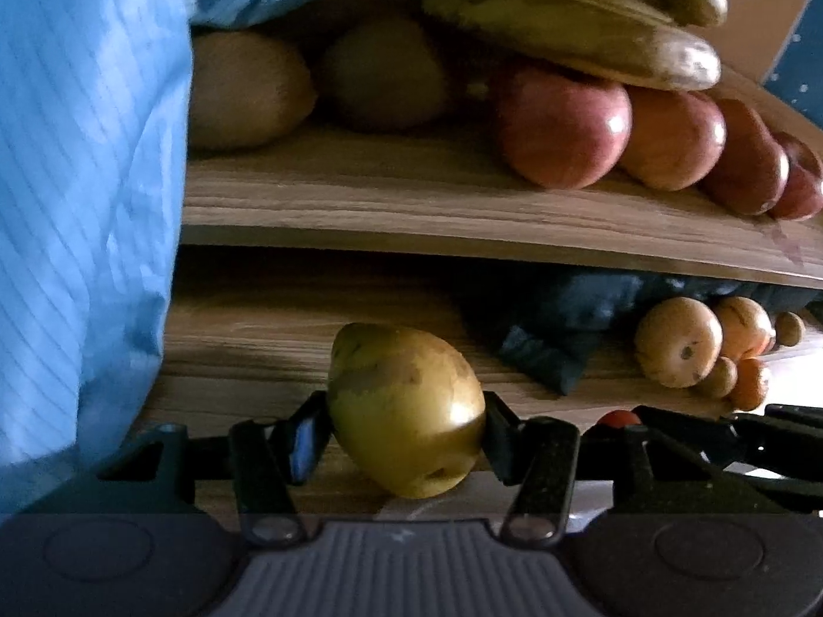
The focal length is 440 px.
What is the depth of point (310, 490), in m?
0.16
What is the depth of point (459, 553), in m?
0.05
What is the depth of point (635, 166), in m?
0.19
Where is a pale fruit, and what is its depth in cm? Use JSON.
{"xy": [404, 396], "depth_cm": 11.6}
